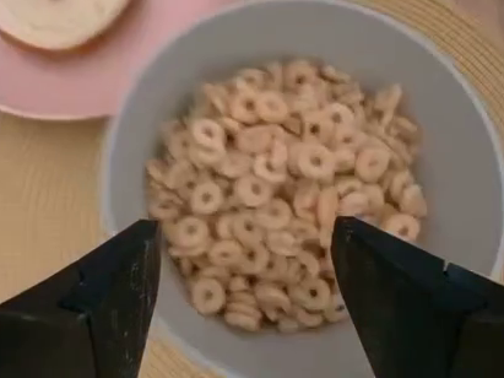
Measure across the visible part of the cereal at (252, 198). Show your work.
Real size: about 12.4 cm
Opposite edges: (148, 206), (421, 187)
Apparent size = sqrt((421 - 148)^2 + (206 - 187)^2) = 274 px
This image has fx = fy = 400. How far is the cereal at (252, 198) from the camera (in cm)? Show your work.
Depth = focal length * real size / apparent size = 400 * 12.4 / 274 = 18.1 cm
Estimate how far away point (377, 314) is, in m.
0.08
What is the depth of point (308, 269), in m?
0.17
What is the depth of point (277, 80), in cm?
19.3
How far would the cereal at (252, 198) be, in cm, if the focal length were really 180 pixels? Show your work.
Depth = focal length * real size / apparent size = 180 * 12.4 / 274 = 8.1 cm
